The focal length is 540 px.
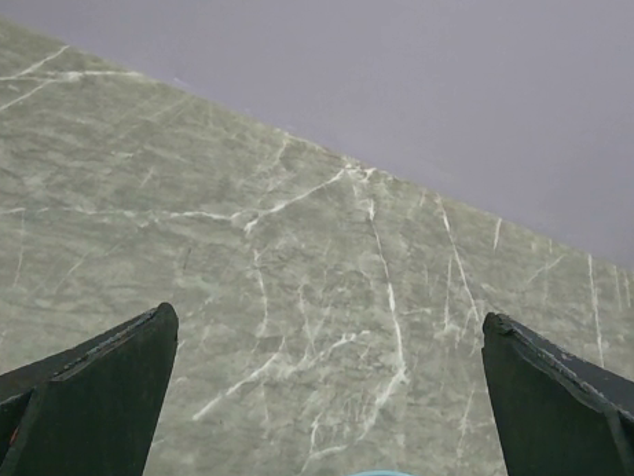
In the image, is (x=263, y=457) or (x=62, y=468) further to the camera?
(x=263, y=457)

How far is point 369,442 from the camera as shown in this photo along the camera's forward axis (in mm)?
390

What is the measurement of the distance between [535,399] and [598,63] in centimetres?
53.6

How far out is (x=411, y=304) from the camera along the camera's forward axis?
1.642 ft

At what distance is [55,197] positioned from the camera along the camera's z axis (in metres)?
0.419

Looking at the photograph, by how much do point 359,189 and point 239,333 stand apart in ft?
0.783

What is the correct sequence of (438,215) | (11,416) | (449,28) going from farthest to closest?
(438,215) → (449,28) → (11,416)

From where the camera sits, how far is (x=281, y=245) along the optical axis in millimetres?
481

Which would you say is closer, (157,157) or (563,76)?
(157,157)

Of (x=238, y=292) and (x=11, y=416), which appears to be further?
(x=238, y=292)

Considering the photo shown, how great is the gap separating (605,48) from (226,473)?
0.515 m

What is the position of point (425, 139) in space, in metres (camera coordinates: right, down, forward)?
(0.122, -0.109, 0.599)

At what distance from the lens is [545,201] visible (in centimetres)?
65.0

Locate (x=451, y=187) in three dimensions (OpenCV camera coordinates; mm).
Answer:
(162, -60, 642)

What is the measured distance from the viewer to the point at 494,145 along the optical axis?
601 mm

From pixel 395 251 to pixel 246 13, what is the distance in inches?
10.56

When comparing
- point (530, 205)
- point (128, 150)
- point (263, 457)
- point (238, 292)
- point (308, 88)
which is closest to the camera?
point (263, 457)

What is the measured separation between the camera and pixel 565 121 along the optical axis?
1.895ft

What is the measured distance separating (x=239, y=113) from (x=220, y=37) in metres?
0.078

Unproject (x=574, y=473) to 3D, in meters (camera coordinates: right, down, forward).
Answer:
(0.042, 0.038, 0.083)

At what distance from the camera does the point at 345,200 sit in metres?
0.560

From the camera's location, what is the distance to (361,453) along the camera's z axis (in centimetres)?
38.2

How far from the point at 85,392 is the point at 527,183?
0.616 metres
